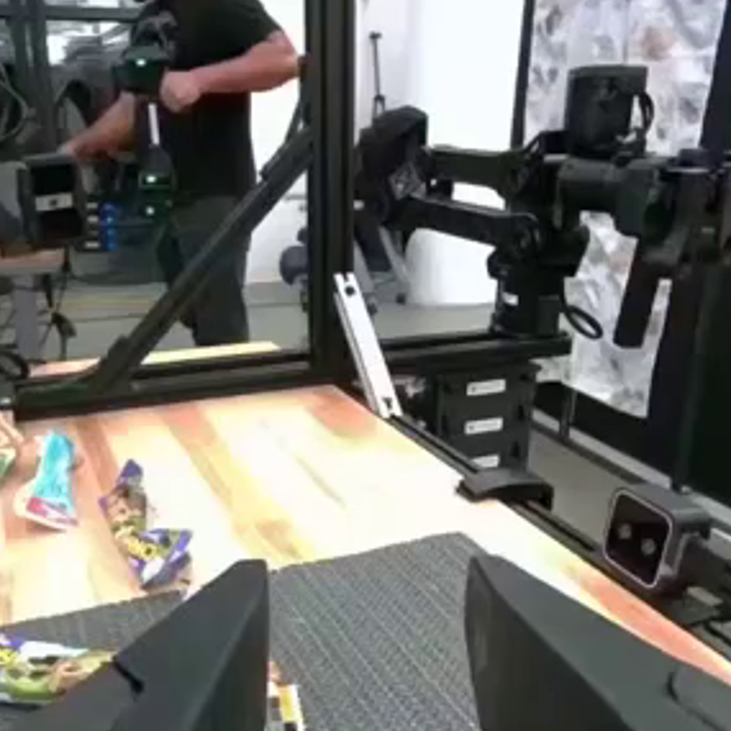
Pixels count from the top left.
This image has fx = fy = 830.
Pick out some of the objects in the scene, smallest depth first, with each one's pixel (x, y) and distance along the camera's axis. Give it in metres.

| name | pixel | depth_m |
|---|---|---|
| red green snack wrapper | [155, 557] | 0.464 |
| blue candy wrapper | [47, 498] | 0.543 |

